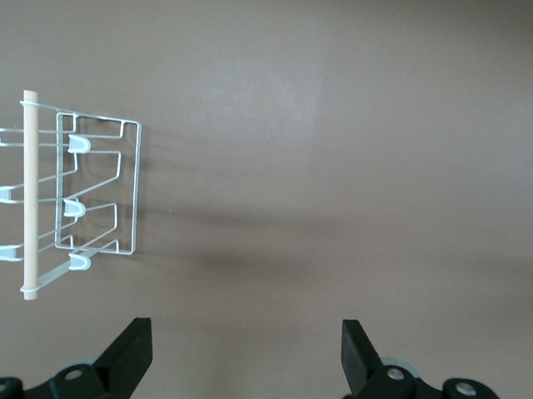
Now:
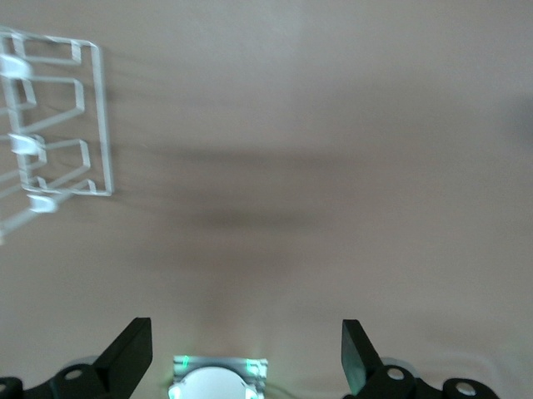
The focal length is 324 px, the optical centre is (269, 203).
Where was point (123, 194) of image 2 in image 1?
[143, 254]
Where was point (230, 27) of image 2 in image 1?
[255, 113]
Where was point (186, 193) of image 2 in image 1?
[204, 256]
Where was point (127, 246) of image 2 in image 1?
[142, 305]
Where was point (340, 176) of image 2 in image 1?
[350, 245]
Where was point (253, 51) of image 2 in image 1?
[274, 133]
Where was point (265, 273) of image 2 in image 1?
[275, 339]
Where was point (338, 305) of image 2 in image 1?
hidden
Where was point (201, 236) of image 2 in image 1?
[215, 298]
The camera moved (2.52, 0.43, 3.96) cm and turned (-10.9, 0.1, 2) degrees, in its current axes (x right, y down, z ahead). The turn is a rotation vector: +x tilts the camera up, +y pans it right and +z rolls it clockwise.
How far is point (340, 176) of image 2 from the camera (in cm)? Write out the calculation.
Same point in image 1: (350, 245)
Lens distortion: small
Corrected for the turn = (350, 245) rotated by (10.9, -0.1, -2) degrees = (349, 180)
Shift in x = 349 - 340 = 9 px, too small to triangulate
Estimated depth ~ 54.6 cm
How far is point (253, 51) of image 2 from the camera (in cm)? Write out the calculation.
Same point in image 1: (274, 133)
Lens distortion: small
Corrected for the turn = (274, 133) rotated by (10.9, -0.1, -2) degrees = (270, 65)
Shift in x = 270 - 253 = 17 px
Pixels from centre = 270 - 269 = 1 px
Depth = (focal length * move right - pixels from centre * move ahead) / shift = (324 * 2.52 - 1 * 3.96) / 17 = (816.48 - 3.96) / 17 = 812.52 / 17 = 47.8 cm
